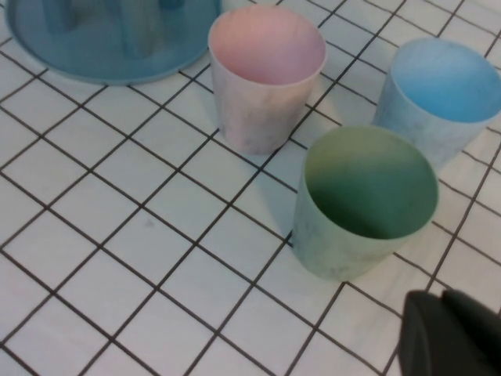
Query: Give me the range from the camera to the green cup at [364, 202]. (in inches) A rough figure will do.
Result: 13 in
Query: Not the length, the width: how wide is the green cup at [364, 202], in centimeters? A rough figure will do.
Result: 10 cm
